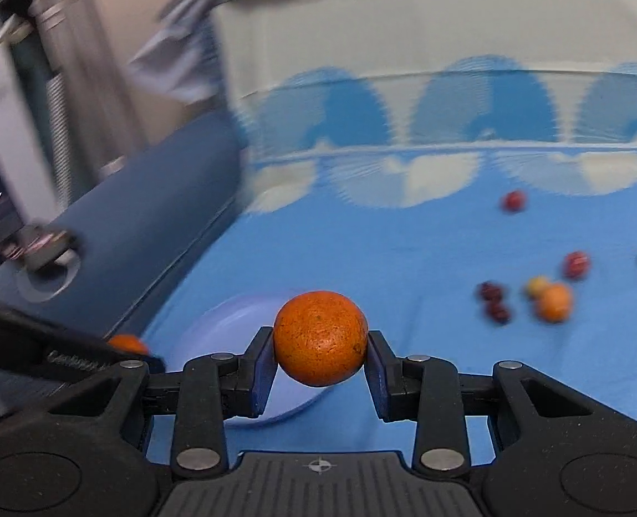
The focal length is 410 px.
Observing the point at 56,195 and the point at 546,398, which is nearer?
the point at 546,398

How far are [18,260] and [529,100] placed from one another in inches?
31.59

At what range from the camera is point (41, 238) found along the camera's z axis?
0.455 m

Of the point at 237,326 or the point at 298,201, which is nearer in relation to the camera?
the point at 237,326

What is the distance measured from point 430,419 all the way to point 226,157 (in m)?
0.718

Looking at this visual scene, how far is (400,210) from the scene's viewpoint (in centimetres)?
61.8

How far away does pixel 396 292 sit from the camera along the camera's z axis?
0.477 m

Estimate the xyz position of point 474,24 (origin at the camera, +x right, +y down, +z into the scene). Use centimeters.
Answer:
(26.0, -38.9, 57.8)

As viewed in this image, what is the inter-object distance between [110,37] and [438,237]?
3.564 feet

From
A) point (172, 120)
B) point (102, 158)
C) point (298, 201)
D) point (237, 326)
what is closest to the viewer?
point (237, 326)

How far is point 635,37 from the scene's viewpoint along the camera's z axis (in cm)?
47.3

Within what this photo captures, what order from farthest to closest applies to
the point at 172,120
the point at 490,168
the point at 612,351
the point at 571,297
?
the point at 172,120, the point at 490,168, the point at 571,297, the point at 612,351

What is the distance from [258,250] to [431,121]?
369 millimetres

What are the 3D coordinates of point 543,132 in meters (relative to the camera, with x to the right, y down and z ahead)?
(0.389, -0.215, 0.618)

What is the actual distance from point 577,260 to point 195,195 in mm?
555

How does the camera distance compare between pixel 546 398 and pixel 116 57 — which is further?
pixel 116 57

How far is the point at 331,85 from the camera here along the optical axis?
0.702m

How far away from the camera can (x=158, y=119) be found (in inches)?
44.17

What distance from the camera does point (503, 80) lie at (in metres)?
0.604

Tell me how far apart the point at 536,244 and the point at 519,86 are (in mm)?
313

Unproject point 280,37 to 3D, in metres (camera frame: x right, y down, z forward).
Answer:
(-0.072, -0.411, 0.694)

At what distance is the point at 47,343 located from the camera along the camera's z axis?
13.2 centimetres

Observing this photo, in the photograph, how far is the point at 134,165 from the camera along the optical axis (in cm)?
65.9
